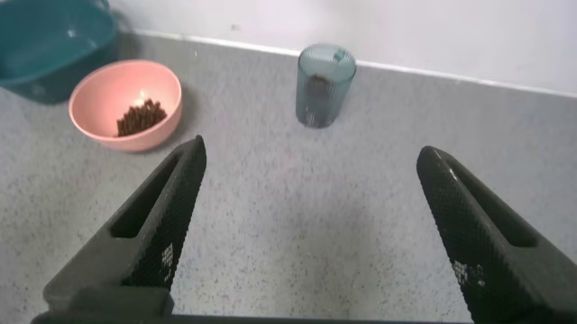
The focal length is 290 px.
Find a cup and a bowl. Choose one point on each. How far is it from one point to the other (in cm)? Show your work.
Cup: at (325, 85), depth ≈ 39.8 cm
Bowl: at (97, 88), depth ≈ 43.1 cm
Gap in the image plane ≈ 33.3 cm
Depth gap = 43.1 - 39.8 = 3.3 cm
Straight-line distance = √(gap in the image plane² + depth gap²) = √(33.3² + 3.3²) = 33.5 cm
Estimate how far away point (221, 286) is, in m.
0.356
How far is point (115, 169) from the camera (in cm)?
42.7
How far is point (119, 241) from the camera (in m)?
0.074
